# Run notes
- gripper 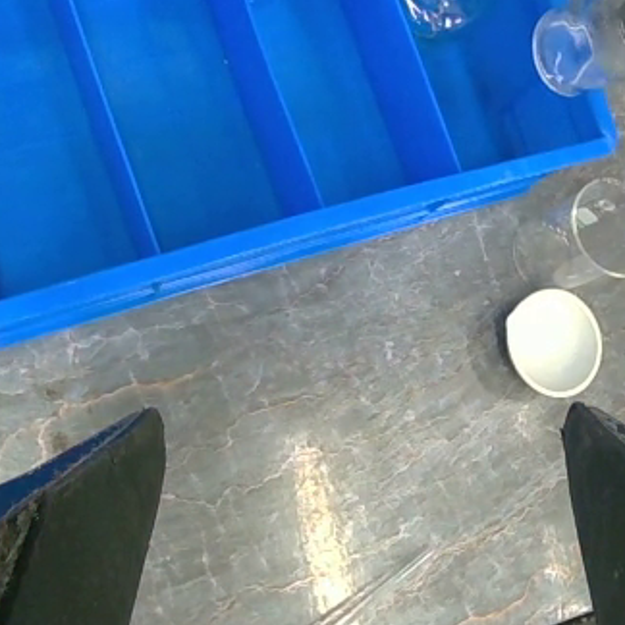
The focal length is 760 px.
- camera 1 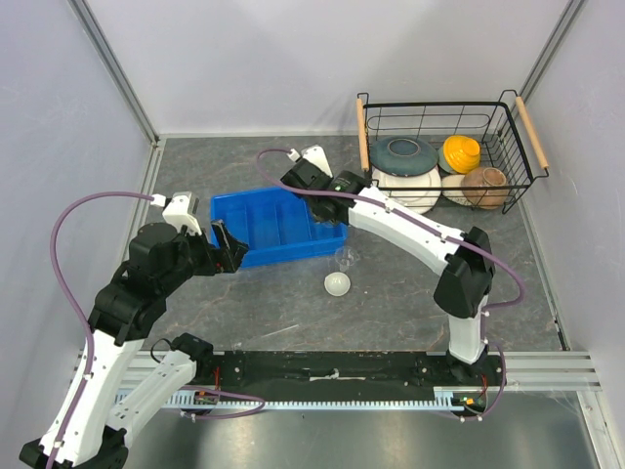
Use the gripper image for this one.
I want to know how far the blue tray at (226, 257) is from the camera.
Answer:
Approx. 32.2 cm
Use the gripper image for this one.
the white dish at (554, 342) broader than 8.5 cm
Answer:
No
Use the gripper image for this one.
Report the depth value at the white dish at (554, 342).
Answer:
Approx. 46.2 cm
